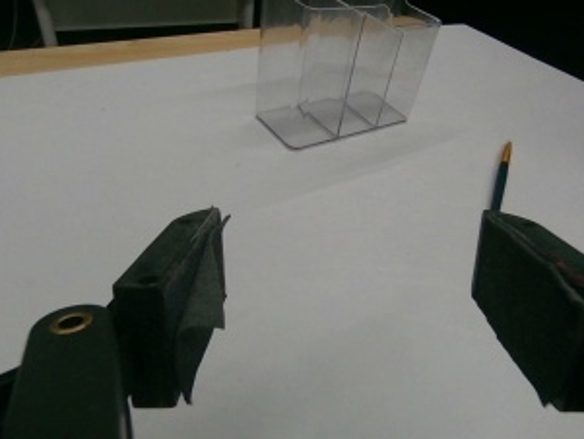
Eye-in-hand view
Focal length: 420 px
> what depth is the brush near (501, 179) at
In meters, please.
0.314 m from the camera.
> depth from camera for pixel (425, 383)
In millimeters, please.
Depth: 191 mm.
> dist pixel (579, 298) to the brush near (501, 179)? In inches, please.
~10.9 in
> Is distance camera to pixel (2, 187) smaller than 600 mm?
Yes
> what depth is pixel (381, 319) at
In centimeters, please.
Close to 21.4 cm.
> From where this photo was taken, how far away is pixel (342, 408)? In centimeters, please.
Estimated at 17.8 cm.
